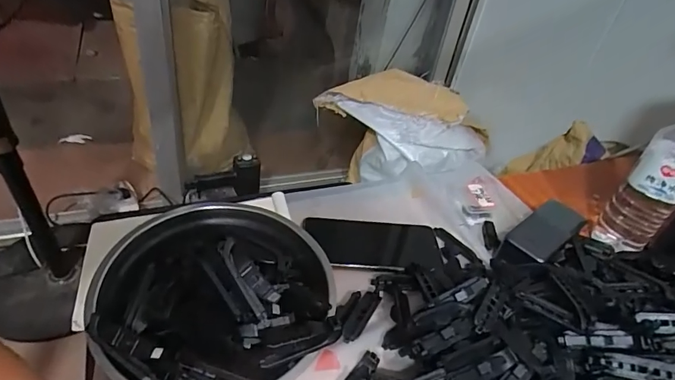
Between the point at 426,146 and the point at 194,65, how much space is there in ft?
2.288

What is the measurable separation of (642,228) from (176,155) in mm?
1166

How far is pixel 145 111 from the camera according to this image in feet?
4.124

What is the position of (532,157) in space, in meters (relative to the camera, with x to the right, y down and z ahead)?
(0.425, -0.071, 0.938)

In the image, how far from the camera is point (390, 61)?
1.395m

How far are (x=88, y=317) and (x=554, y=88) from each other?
111.7 cm

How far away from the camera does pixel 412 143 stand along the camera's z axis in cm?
116.2

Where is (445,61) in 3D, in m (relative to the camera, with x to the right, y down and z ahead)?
(0.323, -0.385, 1.284)

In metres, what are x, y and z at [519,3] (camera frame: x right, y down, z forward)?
(0.486, -0.499, 1.150)

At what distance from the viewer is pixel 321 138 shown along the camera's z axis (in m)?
1.445

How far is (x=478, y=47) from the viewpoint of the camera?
125.2 centimetres

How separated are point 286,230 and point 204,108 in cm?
102.0

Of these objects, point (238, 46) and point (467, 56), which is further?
point (238, 46)

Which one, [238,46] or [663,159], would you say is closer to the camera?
[663,159]

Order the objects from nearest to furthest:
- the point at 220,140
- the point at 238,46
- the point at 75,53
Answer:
1. the point at 220,140
2. the point at 75,53
3. the point at 238,46

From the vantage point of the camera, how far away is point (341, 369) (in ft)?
1.311

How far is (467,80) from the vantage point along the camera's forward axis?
4.166 feet

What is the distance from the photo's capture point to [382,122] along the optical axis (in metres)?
1.197

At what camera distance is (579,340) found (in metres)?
0.401

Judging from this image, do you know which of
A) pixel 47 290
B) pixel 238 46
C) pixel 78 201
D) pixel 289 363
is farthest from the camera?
pixel 238 46

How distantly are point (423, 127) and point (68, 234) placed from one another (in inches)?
39.44

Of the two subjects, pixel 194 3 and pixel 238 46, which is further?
pixel 238 46

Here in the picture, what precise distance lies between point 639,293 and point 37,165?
5.882 feet
